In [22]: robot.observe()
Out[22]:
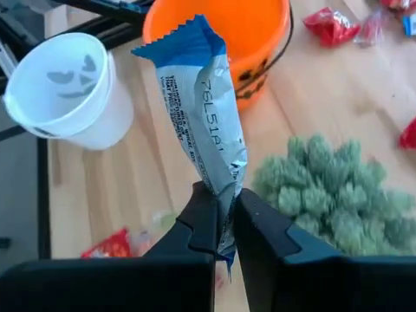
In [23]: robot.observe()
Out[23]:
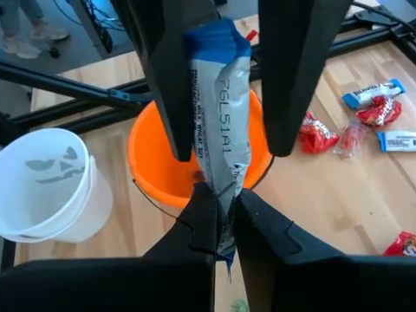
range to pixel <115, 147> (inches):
19.8
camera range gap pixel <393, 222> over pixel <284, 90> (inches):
10.7
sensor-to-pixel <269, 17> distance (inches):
4.2
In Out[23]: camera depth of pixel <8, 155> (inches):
15.2
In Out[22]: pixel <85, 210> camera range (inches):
16.1
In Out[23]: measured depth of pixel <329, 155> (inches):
17.1
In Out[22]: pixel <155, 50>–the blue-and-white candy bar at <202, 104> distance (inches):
0.9
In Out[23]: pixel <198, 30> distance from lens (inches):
3.4
